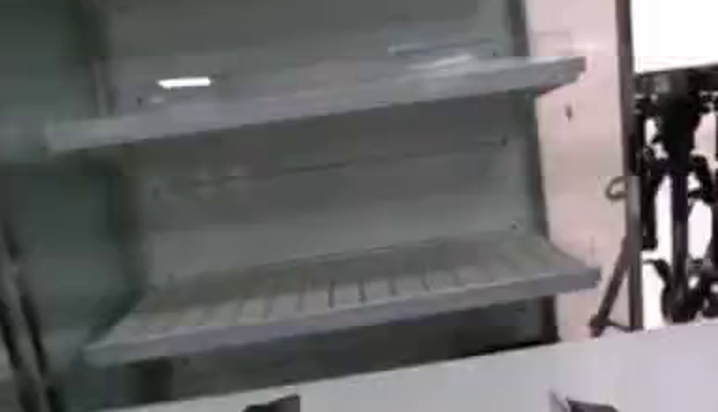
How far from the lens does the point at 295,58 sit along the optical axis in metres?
1.385

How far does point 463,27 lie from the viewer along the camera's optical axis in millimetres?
1394

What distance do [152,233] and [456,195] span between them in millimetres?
681

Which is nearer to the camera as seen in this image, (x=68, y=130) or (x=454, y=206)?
(x=68, y=130)

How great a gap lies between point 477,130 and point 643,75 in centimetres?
36.0

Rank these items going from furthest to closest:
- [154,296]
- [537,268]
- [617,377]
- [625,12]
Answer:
1. [154,296]
2. [537,268]
3. [625,12]
4. [617,377]

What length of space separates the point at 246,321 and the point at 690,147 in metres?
0.908

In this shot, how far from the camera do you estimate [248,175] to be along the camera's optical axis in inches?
54.39

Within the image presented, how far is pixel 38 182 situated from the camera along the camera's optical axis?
3.348 ft

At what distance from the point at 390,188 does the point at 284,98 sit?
0.447 meters

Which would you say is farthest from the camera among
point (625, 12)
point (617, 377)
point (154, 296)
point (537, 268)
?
point (154, 296)

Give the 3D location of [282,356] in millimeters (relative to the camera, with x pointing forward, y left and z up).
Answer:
(1395, 174, -344)

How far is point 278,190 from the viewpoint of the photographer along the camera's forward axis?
1.388 meters

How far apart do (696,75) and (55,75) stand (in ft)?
3.773

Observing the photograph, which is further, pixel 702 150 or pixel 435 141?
pixel 435 141

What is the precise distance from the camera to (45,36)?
3.723 feet

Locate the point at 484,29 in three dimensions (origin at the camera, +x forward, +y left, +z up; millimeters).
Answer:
(1395, -280, 390)

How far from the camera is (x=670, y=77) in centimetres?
116.5

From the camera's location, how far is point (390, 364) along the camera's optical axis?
140.3 centimetres

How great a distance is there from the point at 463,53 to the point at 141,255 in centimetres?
84.2

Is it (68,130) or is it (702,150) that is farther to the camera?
(702,150)

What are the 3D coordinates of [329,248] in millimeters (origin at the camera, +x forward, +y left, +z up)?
(1407, 66, -98)

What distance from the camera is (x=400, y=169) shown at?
1.394m
